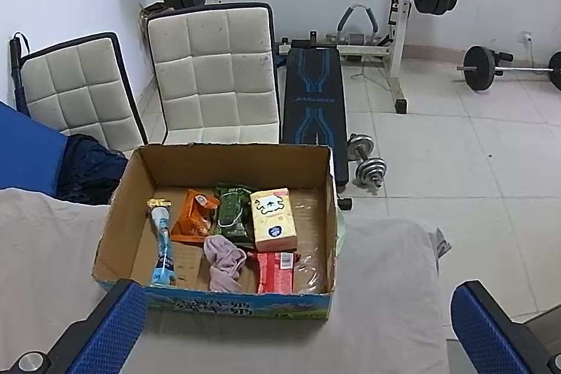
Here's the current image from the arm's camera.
**Would shifting the blue tube a little to the left in the picture bring it closer to the yellow tissue pack @ (274,218) there?**
no

**Seen from the camera, does reaching the blue tube from its right put the hand between the red pack @ (274,271) and the blue tube?**
yes

**Which half of the picture would contain the orange packet @ (192,221), right or left, after a flip that keeps the left and right edges where they are?**
left

